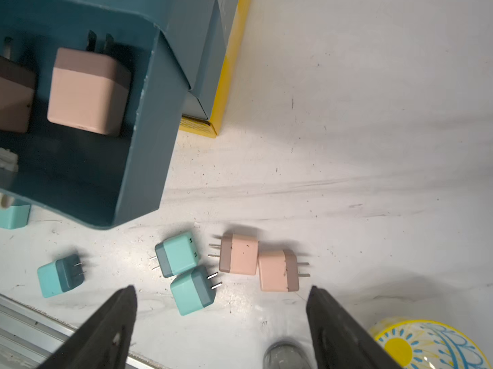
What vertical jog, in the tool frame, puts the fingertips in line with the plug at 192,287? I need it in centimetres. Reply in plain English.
In the gripper frame, the vertical correction needed to align with the plug at 192,287 is 15.6 centimetres down.
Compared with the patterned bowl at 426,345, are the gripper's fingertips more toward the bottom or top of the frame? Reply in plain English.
The gripper's fingertips are closer to the top edge than the patterned bowl at 426,345.
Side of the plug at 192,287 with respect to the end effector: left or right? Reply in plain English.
To bring the tool in line with the plug at 192,287, nudge it left.
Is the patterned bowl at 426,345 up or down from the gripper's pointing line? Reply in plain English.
For pointing at the patterned bowl at 426,345, the required vertical shift in the gripper's own frame is down.
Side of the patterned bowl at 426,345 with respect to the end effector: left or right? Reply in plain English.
To bring the tool in line with the patterned bowl at 426,345, nudge it right.
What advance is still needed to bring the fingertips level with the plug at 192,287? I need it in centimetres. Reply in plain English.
The remaining forward travel before the fingers are even with the plug at 192,287 is 12.8 centimetres.
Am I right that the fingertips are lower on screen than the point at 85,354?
No.
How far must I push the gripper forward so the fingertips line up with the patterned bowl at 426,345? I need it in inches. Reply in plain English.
Depth-wise, along the approach, the patterned bowl at 426,345 lies in front of the fingers by 2.9 inches.
